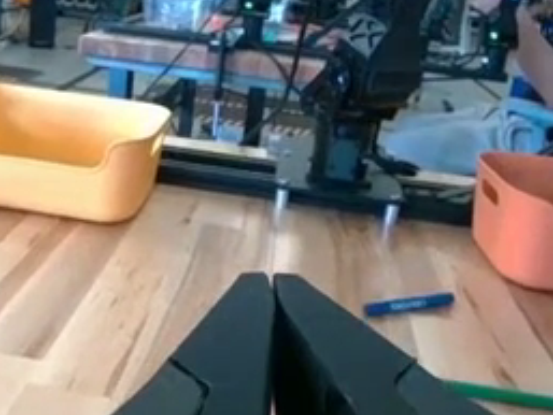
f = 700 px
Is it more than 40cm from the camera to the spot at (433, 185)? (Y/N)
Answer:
Y
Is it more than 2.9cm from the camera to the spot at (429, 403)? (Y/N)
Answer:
Y
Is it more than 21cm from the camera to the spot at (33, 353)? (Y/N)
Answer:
Y
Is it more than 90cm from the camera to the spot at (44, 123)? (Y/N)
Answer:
N
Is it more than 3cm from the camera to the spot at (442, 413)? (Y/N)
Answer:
Y
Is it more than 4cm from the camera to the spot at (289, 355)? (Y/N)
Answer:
Y
